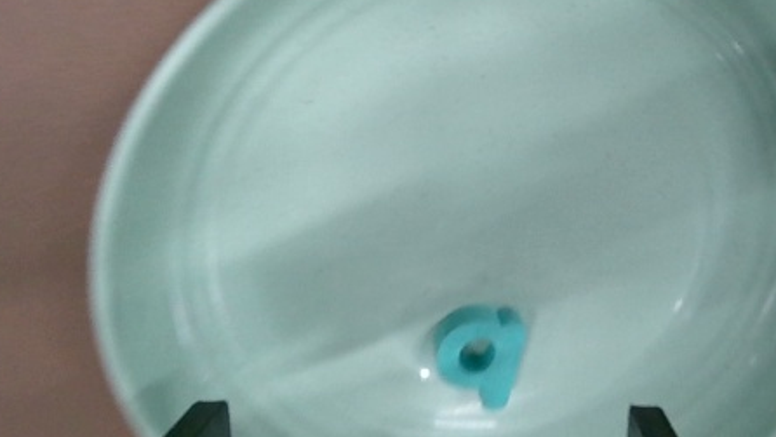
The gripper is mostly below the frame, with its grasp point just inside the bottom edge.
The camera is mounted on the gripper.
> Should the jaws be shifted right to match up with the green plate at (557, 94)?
Yes
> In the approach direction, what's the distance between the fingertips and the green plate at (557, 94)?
0.7 in
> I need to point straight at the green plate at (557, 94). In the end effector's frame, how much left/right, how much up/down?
1.2 in to the right, 3.1 in up
